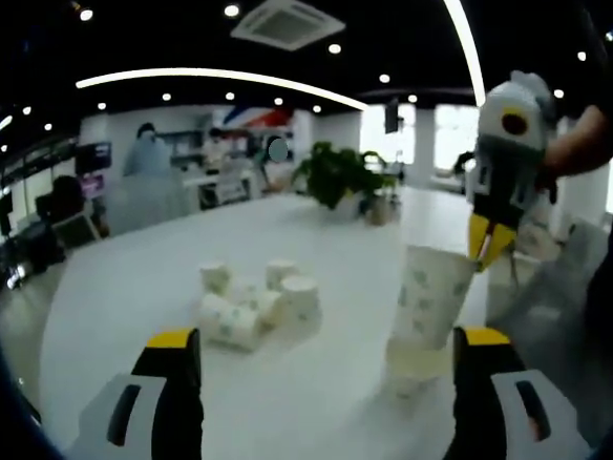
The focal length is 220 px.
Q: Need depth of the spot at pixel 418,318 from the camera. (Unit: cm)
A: 15.6 centimeters
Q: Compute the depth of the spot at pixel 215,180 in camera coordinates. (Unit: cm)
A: 262.0 centimeters
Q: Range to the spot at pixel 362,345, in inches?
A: 11.2 inches
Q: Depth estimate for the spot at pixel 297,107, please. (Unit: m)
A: 5.774 meters
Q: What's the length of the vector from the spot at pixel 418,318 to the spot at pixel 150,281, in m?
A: 0.555 meters
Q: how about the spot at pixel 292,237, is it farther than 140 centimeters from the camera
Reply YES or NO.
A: NO
